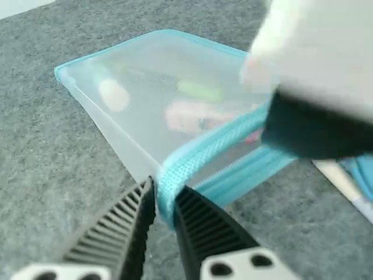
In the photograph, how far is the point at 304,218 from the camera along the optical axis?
0.17 meters

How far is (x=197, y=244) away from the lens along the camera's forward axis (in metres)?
0.09

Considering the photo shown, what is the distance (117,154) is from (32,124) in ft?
0.28

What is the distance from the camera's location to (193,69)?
243 mm

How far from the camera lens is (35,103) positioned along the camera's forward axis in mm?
245

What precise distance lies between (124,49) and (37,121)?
0.364ft

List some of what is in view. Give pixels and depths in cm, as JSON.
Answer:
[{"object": "loose white pen", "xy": [334, 174], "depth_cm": 18.1}, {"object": "pink-and-white eraser", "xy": [191, 116], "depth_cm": 20.5}]

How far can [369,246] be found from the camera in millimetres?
158

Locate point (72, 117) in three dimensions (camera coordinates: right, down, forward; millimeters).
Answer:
(-100, -23, 233)

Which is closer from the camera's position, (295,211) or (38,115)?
(295,211)

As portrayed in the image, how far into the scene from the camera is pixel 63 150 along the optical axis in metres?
0.22

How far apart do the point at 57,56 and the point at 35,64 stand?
2.4 cm

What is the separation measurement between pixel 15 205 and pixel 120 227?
15.4 cm

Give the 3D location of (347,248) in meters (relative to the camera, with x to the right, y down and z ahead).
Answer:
(0.098, 0.064, 0.160)

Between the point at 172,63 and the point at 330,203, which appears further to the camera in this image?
the point at 172,63

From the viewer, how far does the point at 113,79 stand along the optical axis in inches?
9.65

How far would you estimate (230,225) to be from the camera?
0.09m

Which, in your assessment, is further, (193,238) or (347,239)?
(347,239)
